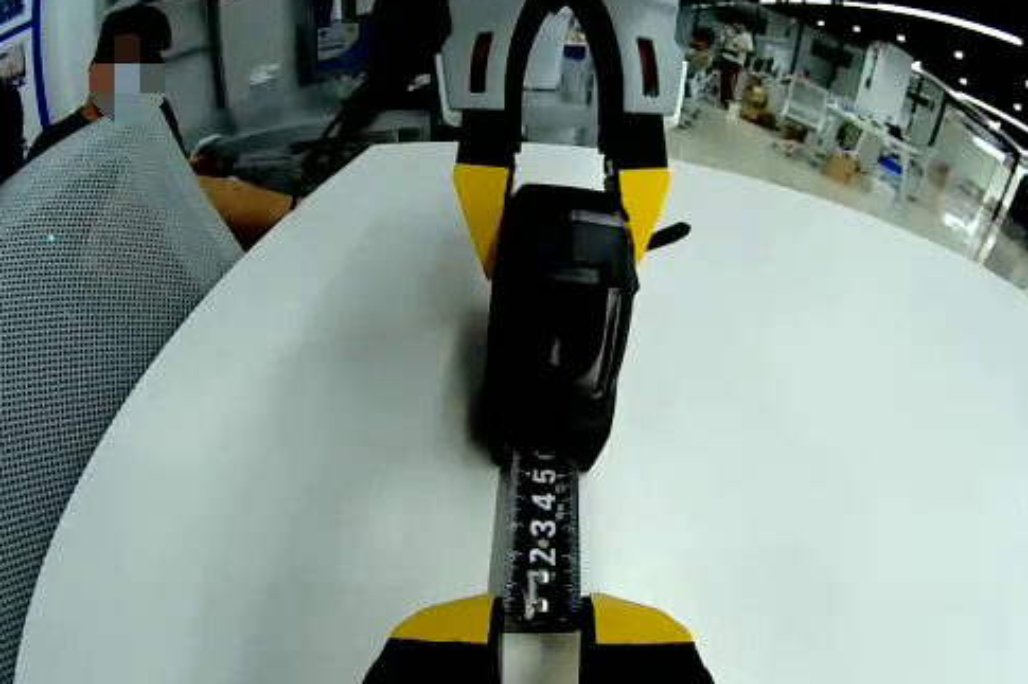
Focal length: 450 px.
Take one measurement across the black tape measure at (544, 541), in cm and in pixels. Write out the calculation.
True size ~ 2.1 cm
Edges: (509, 541), (577, 541)
Apparent size = 577 - 509 = 68 px
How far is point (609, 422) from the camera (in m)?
0.155
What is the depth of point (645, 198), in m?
0.164
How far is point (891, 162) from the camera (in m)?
3.119
